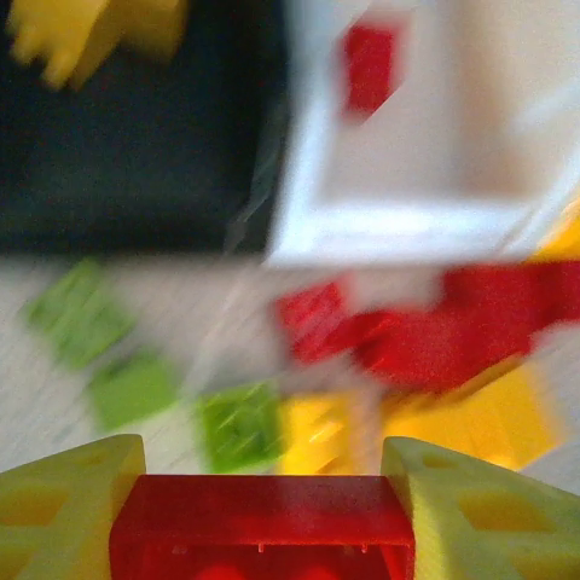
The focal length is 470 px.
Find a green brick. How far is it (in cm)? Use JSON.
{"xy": [238, 417], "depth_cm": 18.7}
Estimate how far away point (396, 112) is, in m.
0.236
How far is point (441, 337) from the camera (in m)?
0.197
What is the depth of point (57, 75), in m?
0.192
